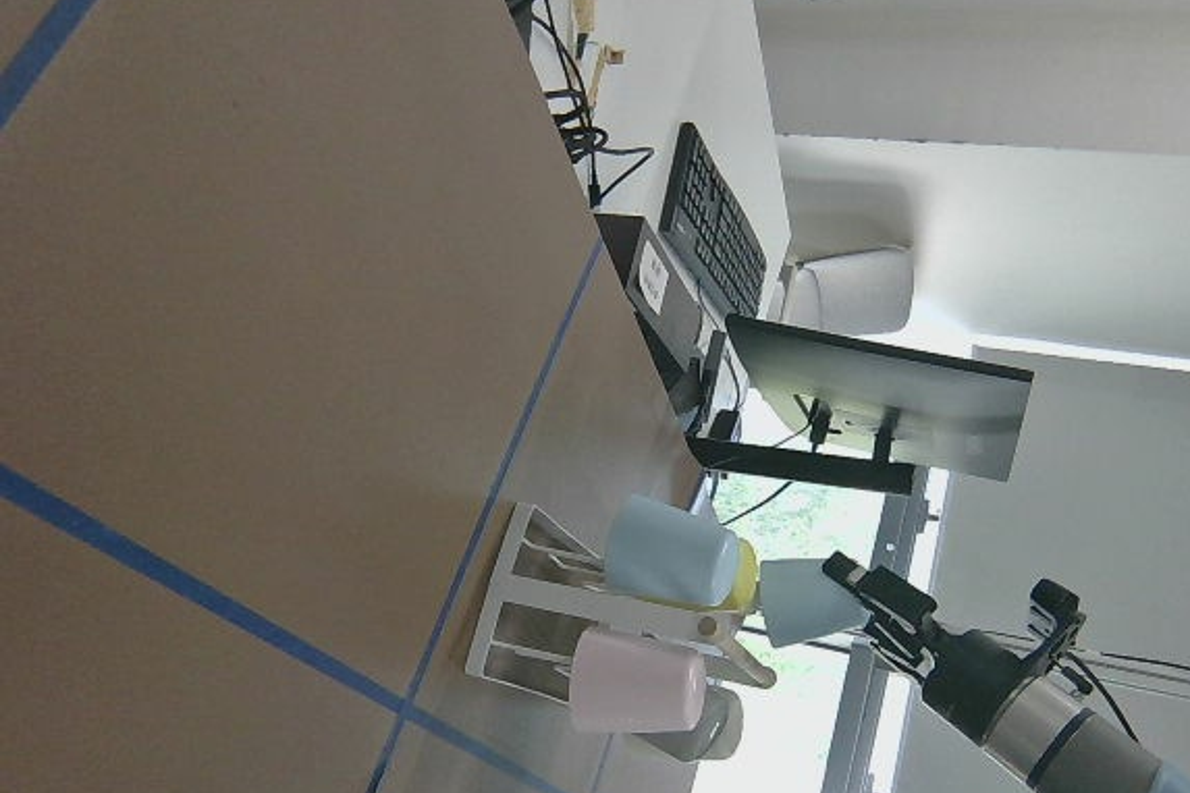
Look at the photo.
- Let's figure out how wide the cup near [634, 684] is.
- 0.065 m
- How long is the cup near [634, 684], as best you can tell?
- 0.092 m
